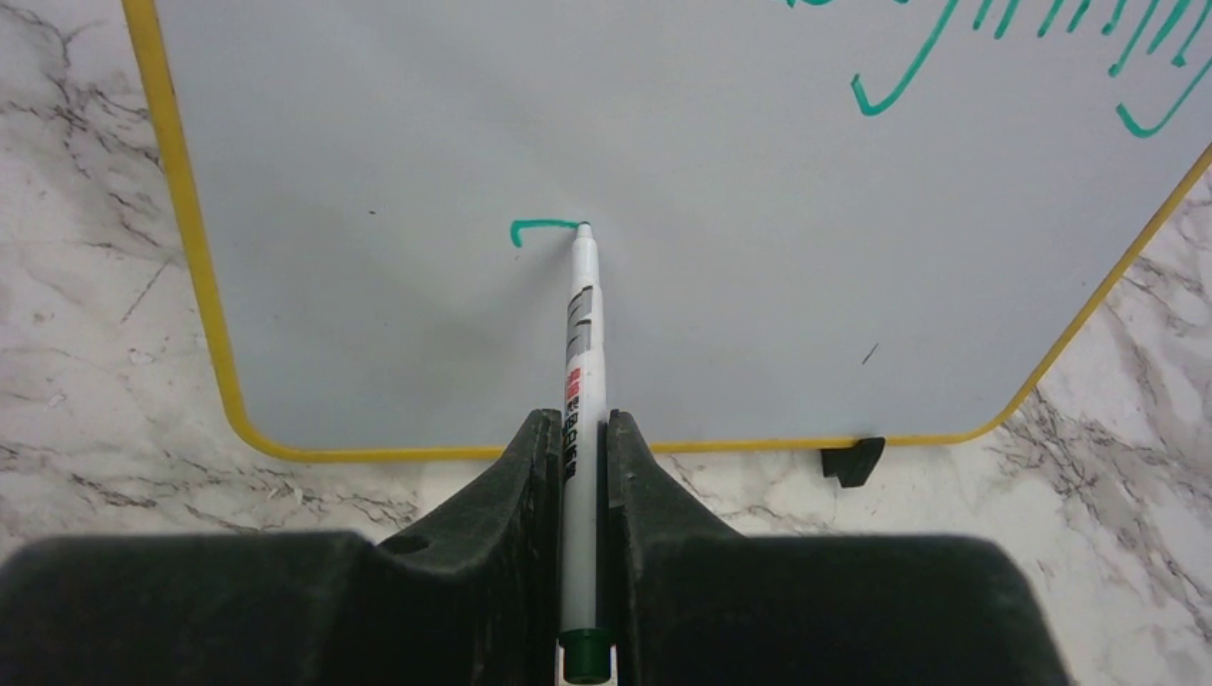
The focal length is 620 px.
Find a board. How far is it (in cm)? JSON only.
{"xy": [872, 179], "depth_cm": 20.7}
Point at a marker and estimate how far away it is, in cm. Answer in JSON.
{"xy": [582, 632], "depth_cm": 10.2}
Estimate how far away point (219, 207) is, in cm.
17.4
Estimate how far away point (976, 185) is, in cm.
21.6
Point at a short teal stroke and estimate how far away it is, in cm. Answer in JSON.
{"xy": [519, 225], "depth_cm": 19.5}
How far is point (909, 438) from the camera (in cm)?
30.6
